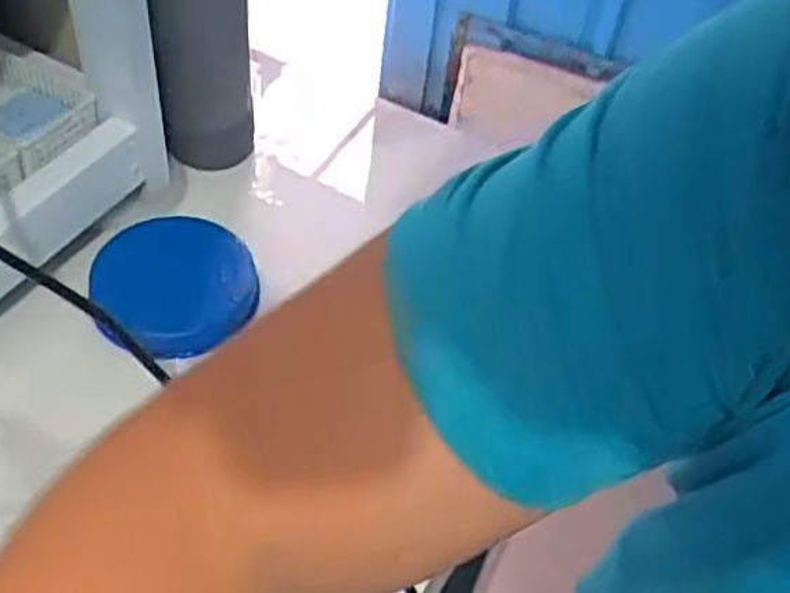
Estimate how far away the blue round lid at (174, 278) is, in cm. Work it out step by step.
Endpoints: (88, 287), (260, 287)
True span: about 12.5 cm
Span in pixels = 260 - 88 = 172 px
Focal length: about 910 px
Depth = focal length * true span / span in pixels = 910 * 12.5 / 172 = 66.1 cm
